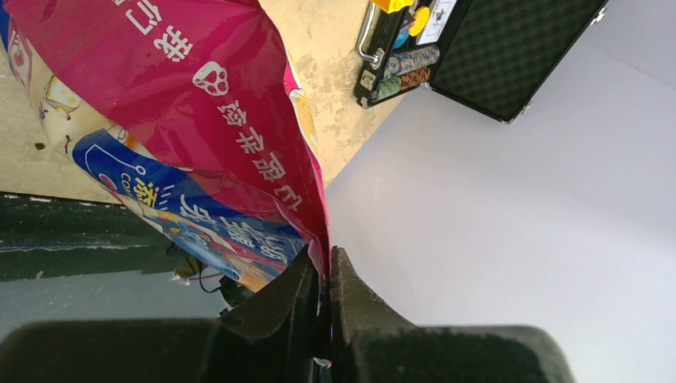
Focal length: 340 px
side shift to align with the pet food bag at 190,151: 5.8 centimetres left
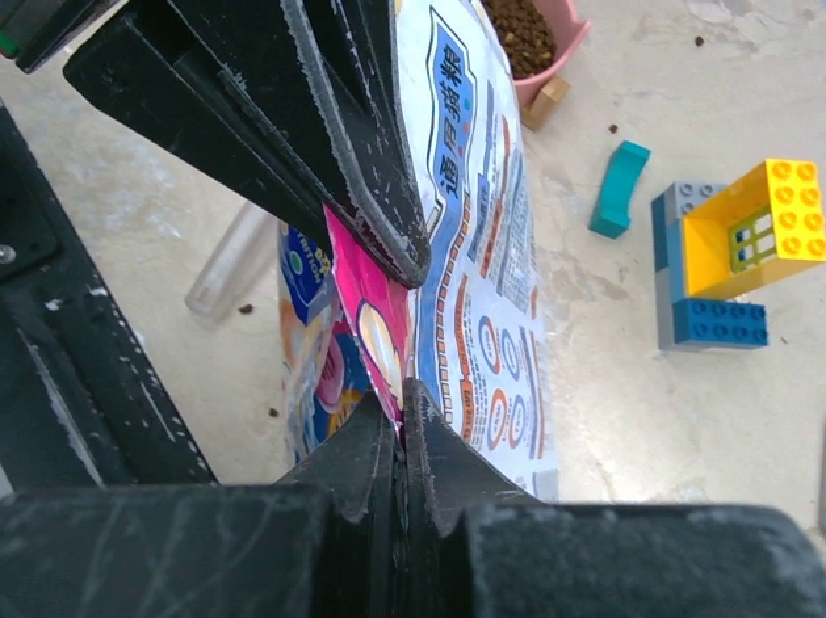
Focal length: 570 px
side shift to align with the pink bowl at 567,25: 13.1 centimetres right
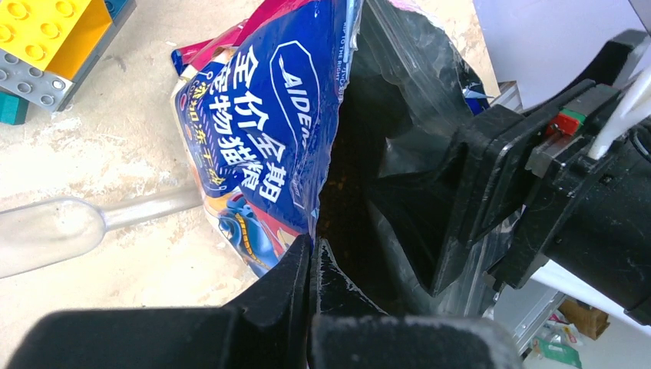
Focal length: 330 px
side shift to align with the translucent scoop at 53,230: 27.4 centimetres left
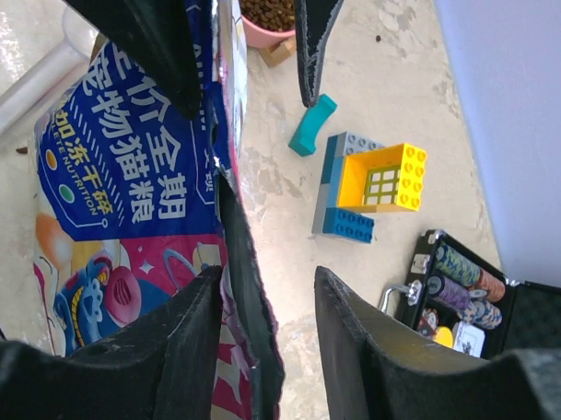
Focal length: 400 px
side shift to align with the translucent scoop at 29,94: 19.6 centimetres left
